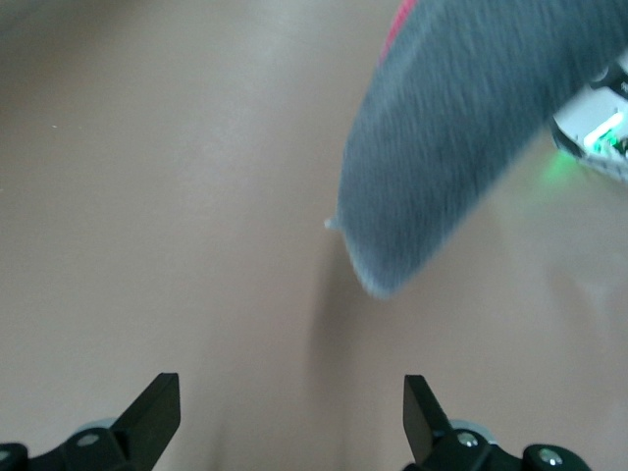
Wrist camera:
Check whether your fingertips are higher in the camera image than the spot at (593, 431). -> yes
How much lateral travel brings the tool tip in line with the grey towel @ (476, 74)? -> right: 7.5 cm
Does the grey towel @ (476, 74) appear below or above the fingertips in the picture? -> above
